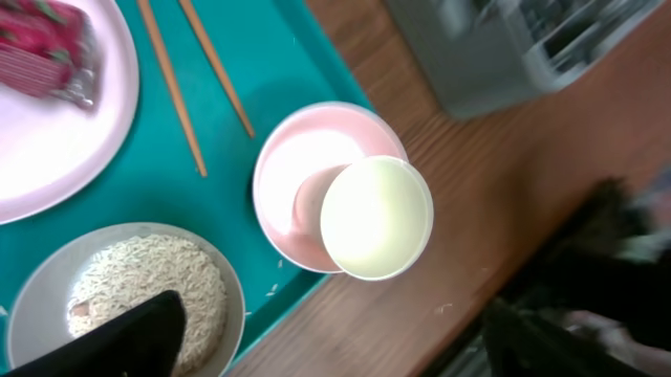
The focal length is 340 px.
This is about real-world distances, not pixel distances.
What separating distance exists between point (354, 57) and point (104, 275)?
0.252m

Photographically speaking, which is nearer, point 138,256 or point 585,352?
point 585,352

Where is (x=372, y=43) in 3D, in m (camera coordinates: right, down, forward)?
(0.032, -0.130, 0.301)

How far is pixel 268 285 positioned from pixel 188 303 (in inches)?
2.41

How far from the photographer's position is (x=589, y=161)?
418mm

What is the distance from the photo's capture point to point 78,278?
0.213m

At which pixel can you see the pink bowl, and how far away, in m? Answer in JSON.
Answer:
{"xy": [283, 168], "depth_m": 0.239}

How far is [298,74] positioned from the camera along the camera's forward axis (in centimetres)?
27.4

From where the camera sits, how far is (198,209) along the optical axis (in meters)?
0.248

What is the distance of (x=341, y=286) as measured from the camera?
0.972ft

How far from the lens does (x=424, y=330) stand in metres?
0.332

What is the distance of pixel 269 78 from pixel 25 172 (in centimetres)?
16.9

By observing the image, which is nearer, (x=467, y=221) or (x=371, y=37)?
(x=371, y=37)

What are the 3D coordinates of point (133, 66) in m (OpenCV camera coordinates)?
(-0.128, -0.078, 0.212)

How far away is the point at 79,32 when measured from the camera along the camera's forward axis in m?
0.181

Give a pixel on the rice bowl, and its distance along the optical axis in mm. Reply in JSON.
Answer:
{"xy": [135, 284], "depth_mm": 226}

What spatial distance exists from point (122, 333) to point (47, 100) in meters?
0.213

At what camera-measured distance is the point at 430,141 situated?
0.328m

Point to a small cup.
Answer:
[375, 217]

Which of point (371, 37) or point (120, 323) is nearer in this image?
point (120, 323)
